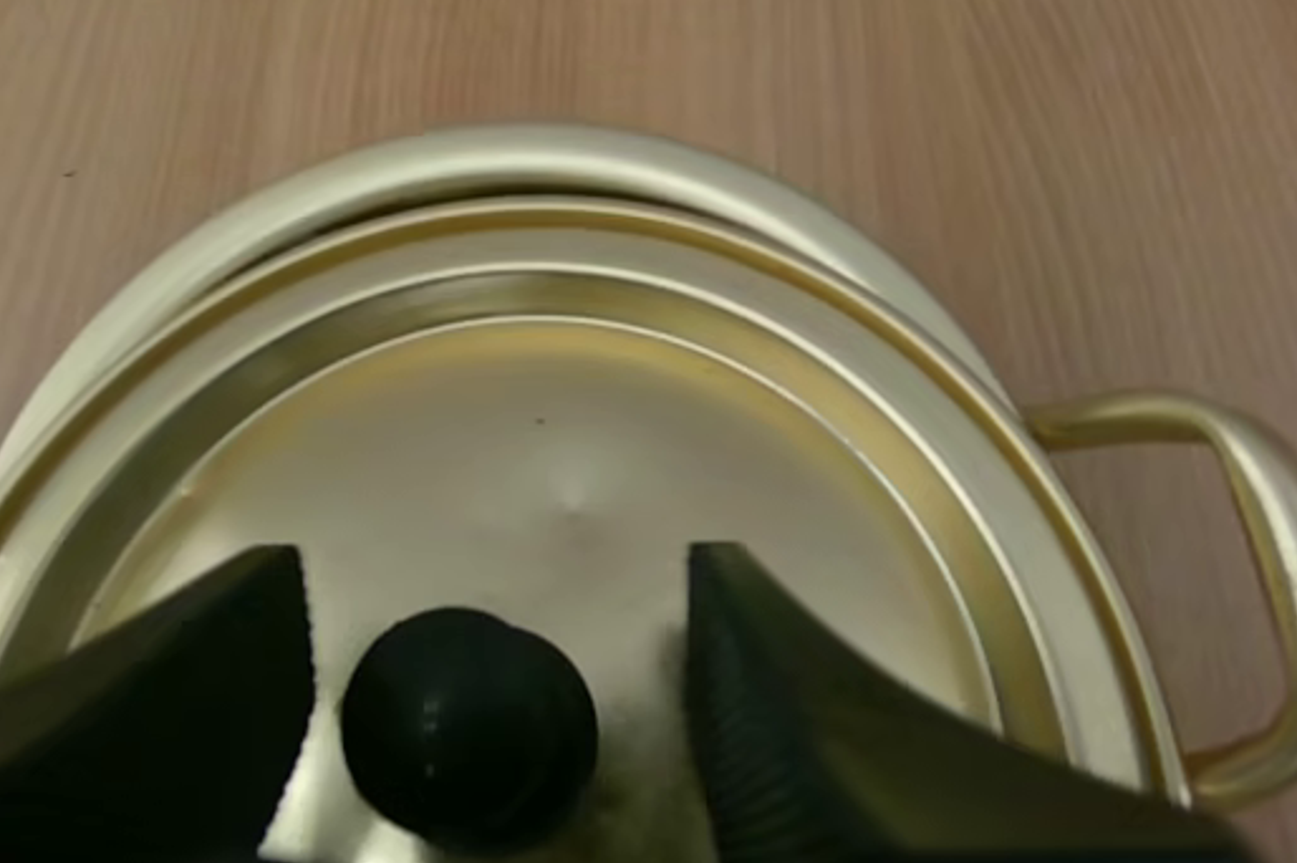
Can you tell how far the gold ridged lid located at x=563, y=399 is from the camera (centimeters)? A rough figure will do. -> approximately 14 centimeters
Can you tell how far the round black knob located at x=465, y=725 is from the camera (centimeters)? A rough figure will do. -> approximately 10 centimeters
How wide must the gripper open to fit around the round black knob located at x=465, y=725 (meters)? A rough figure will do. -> approximately 0.03 meters
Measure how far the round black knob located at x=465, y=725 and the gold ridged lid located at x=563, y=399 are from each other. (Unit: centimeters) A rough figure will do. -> approximately 5 centimeters
